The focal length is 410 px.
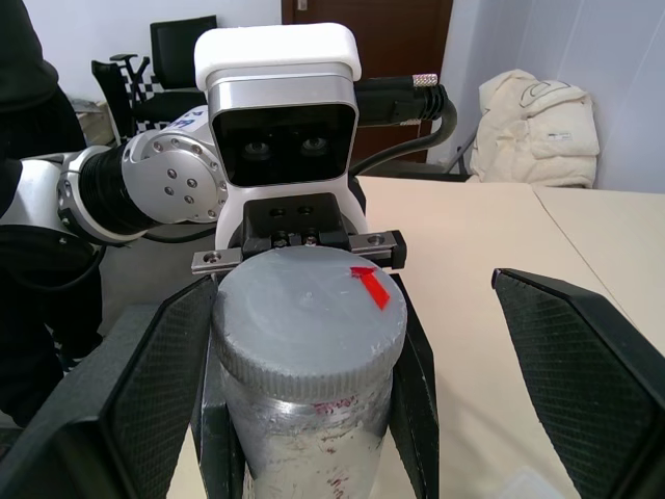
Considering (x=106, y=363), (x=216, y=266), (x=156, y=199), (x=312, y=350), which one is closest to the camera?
(x=106, y=363)

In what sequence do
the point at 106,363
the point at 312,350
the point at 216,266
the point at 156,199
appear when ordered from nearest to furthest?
the point at 106,363 < the point at 312,350 < the point at 216,266 < the point at 156,199

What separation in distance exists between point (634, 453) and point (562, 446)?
0.02 m

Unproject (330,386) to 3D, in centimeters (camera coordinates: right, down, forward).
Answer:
(0.1, 2.8, 8.2)

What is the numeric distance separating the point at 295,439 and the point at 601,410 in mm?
60

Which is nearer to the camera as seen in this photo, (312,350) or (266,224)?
(312,350)

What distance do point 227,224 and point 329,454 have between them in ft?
0.30

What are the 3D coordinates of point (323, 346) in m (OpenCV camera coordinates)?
(0.000, 0.021, 0.086)

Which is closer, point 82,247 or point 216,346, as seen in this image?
point 216,346

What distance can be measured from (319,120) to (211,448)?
0.09 meters

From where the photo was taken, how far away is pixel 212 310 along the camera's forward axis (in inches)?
3.86

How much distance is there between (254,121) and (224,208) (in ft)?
0.17

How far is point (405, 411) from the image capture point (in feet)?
0.35

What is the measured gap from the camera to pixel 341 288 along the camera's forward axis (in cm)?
10.1

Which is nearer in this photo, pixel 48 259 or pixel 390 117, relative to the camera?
pixel 390 117

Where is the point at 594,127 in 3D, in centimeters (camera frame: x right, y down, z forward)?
(64.6, -28.0, 97.6)

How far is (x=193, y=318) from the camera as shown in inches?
3.26

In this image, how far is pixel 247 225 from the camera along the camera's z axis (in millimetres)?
142

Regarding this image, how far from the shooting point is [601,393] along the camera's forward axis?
0.06 metres

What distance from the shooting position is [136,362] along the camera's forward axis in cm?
6.2

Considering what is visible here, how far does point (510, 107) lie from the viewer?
112.4 cm

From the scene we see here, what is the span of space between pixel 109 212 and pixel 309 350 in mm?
214

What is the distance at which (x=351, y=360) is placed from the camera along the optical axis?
84 mm
